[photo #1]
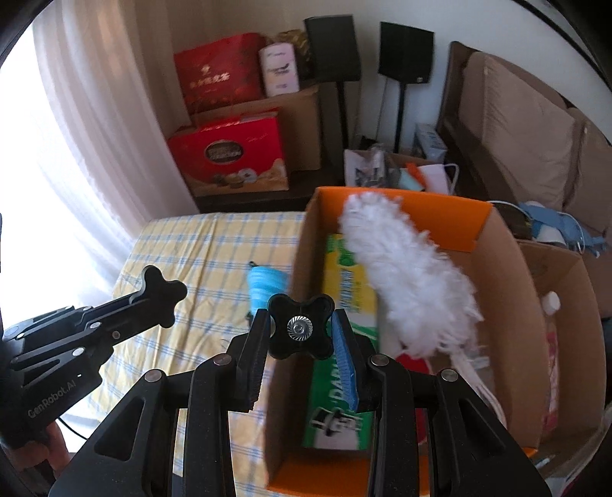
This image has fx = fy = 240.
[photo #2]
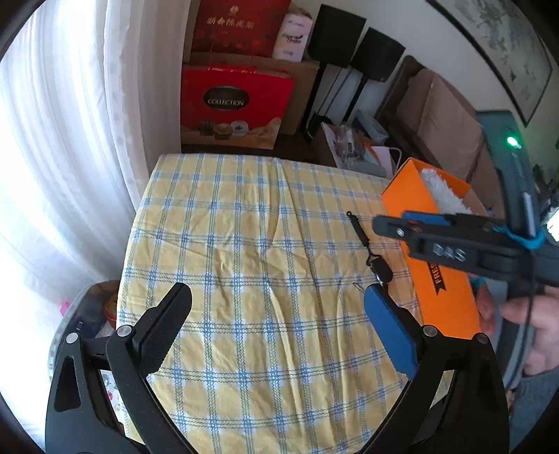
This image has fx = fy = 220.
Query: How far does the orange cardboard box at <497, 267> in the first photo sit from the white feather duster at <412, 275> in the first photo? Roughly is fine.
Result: 15 centimeters
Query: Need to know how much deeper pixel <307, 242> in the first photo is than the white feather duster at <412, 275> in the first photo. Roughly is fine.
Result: 5 centimeters
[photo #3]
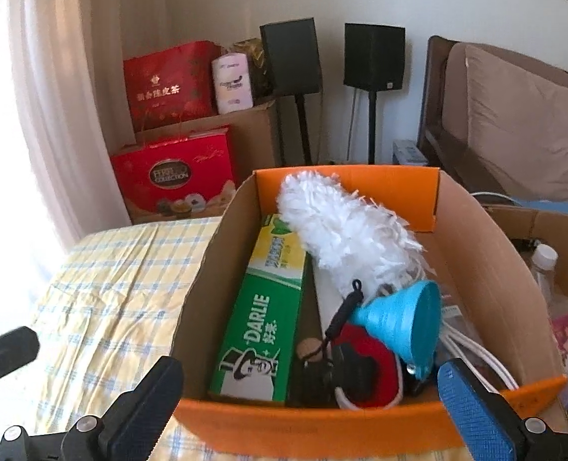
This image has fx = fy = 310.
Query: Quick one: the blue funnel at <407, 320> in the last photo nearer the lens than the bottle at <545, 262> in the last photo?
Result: yes
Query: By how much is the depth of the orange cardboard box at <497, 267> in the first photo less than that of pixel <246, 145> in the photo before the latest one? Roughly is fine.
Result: 38 centimeters
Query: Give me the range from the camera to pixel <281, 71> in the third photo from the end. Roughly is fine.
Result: 51 centimeters
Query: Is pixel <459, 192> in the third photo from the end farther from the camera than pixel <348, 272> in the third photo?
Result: yes
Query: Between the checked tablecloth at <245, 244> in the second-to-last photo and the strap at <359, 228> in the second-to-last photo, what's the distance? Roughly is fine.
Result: 15 centimeters
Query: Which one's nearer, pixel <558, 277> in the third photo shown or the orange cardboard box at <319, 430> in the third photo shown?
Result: the orange cardboard box at <319, 430> in the third photo shown
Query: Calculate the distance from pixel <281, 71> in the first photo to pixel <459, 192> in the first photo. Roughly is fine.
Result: 63 centimeters
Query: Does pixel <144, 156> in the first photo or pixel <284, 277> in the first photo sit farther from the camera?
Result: pixel <144, 156> in the first photo
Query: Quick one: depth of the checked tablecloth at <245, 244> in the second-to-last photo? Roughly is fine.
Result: 23 centimeters
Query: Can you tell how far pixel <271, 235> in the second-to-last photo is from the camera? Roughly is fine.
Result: 25 centimeters
